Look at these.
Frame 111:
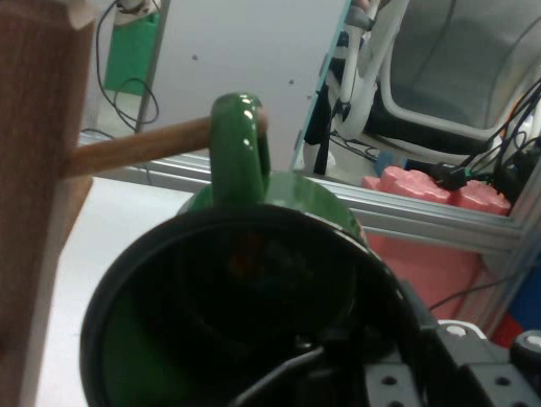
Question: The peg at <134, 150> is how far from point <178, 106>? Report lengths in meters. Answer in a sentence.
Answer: They're about 1.03 m apart.

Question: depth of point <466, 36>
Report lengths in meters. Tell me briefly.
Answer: Roughly 1.49 m from the viewpoint.

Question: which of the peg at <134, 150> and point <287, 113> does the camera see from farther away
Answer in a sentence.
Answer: The more distant is point <287, 113>.

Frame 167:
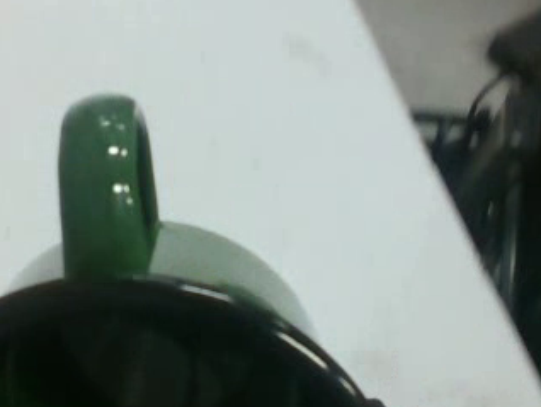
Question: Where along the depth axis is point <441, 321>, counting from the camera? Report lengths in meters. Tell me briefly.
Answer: 0.38 m.

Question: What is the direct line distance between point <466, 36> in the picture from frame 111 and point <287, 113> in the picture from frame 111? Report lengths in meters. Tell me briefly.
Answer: Somewhere around 0.55 m.

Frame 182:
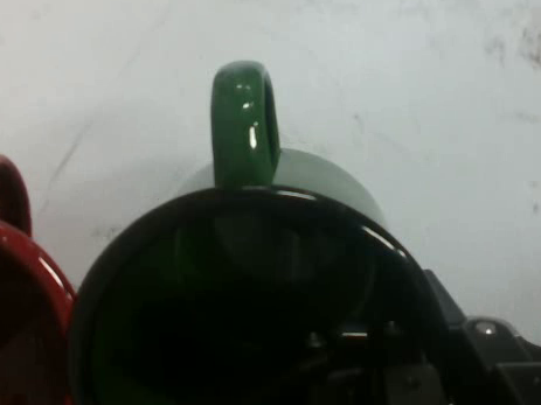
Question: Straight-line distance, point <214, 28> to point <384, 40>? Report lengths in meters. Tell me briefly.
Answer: Looks like 0.08 m.

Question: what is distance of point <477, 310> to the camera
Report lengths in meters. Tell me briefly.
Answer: Around 0.28 m.

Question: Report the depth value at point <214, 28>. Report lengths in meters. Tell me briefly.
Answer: Estimated at 0.31 m.

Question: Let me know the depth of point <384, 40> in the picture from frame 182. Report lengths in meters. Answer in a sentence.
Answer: I'd estimate 0.31 m.

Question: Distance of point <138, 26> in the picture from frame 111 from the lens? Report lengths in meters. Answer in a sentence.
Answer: Its depth is about 2.57 m.

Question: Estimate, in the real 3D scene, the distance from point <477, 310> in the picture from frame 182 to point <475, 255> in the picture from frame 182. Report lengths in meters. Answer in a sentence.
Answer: My estimate is 0.02 m.

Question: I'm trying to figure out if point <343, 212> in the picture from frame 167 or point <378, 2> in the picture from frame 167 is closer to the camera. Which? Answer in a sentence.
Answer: Pretty sure it's point <343, 212> in the picture from frame 167.

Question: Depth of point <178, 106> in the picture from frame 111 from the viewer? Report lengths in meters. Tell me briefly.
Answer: 1.19 m, roughly.

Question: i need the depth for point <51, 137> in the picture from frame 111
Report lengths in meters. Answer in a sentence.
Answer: That's 0.17 m.

